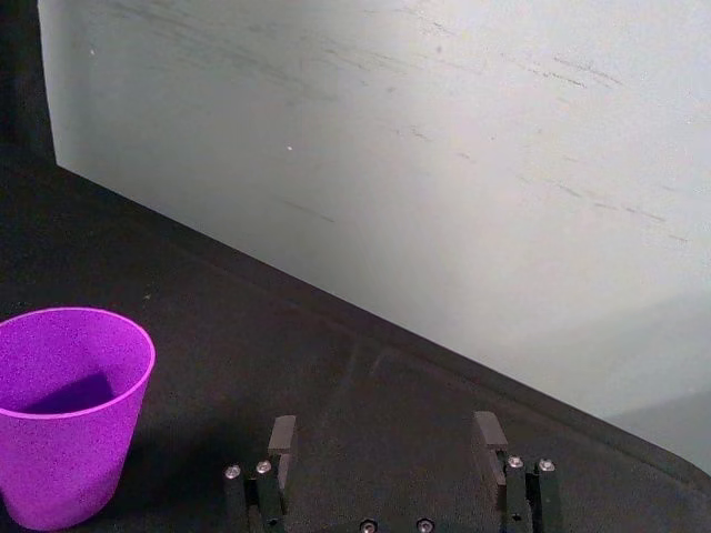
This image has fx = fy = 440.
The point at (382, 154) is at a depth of 67 centimeters.
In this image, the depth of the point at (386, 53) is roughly 62 centimeters.
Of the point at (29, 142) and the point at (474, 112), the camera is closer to the point at (474, 112).
